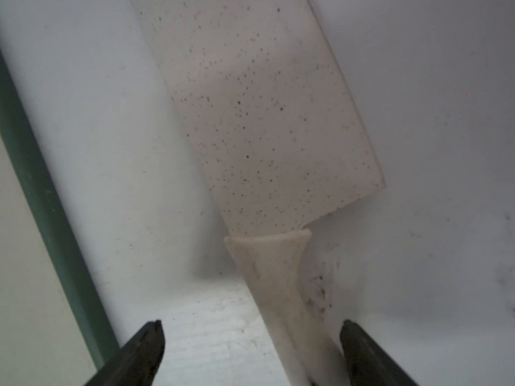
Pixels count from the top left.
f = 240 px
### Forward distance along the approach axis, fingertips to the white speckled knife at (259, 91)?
0.047 m

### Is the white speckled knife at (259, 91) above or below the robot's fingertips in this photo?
above

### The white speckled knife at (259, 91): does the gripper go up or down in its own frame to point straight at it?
up

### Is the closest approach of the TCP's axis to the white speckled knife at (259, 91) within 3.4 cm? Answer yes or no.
no

